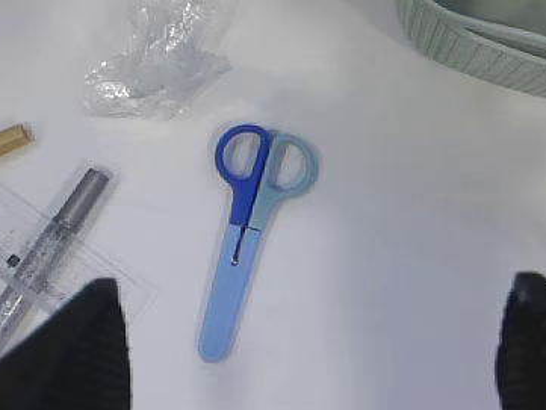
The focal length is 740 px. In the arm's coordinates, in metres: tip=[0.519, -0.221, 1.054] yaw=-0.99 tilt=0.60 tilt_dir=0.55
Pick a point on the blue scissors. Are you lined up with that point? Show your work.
Blue scissors: at (248, 230)
Spot straight below the gripper: (289, 277)
Gap right in the picture ≈ -0.022 m
Gap up in the picture ≈ 0.024 m
Picture right, in the arm's axes = (cos(yaw), sin(yaw)) = (cos(-0.99), sin(-0.99)) = (0.549, -0.836)
Picture up, in the arm's axes = (-sin(yaw), cos(yaw)) = (0.836, 0.549)
Move = gap right · picture right + gap up · picture up = -0.022 · (0.549, -0.836) + 0.024 · (0.836, 0.549) = (0.008, 0.032) m
New position = tip + move = (0.519, -0.221) + (0.008, 0.032) = (0.527, -0.189) m
Distance to move = √(0.008² + 0.032²) = 0.033 m
Lined up (within 0.02 m)? 0.033 ≥ 0.02, so no
